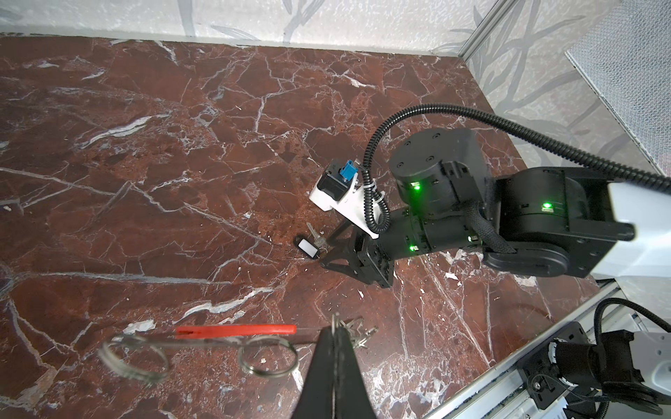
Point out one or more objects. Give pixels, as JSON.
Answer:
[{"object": "keyring", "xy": [308, 247]}]

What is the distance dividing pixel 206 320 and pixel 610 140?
2.926 feet

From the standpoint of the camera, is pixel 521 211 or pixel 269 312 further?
pixel 269 312

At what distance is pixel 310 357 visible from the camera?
330 millimetres

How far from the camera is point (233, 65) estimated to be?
47.6 cm

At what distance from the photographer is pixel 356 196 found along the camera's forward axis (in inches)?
10.24

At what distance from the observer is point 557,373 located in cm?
41.7

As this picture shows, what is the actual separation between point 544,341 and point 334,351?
0.572 m

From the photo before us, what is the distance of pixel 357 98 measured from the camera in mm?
547

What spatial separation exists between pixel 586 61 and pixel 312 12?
59.6 cm

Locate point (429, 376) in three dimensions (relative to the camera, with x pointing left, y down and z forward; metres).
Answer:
(-0.148, 0.246, 0.367)

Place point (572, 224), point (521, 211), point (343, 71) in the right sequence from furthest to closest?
point (343, 71) → point (521, 211) → point (572, 224)

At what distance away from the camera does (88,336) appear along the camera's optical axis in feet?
0.892

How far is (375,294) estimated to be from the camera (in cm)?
39.0

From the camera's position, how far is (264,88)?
18.75 inches

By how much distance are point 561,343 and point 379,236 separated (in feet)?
1.461

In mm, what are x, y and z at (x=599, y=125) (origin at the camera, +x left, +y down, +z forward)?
(-630, -186, 559)

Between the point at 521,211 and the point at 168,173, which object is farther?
the point at 168,173
